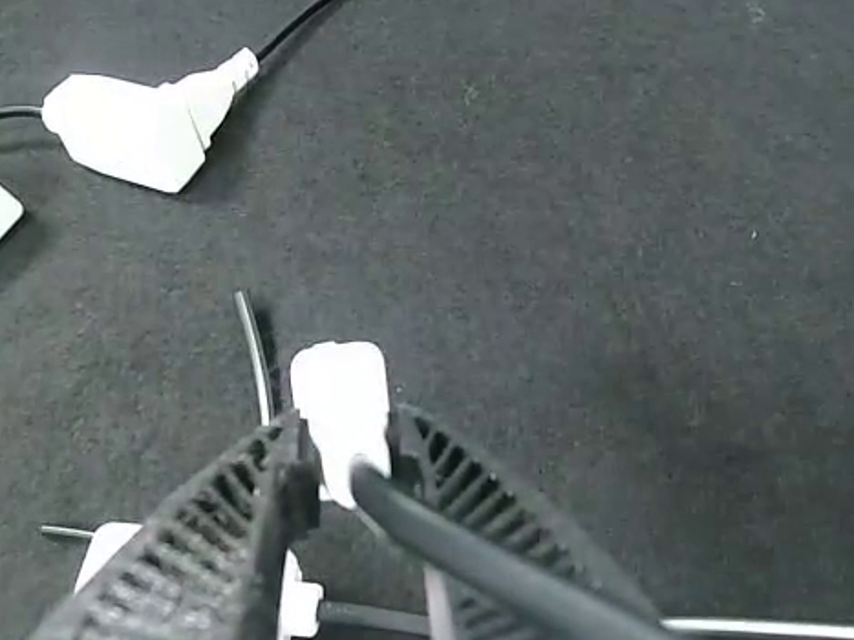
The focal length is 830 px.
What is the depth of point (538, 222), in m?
0.249
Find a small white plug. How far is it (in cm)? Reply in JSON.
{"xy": [143, 136], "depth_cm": 26.8}
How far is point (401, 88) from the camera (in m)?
0.286
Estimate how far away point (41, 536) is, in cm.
23.0
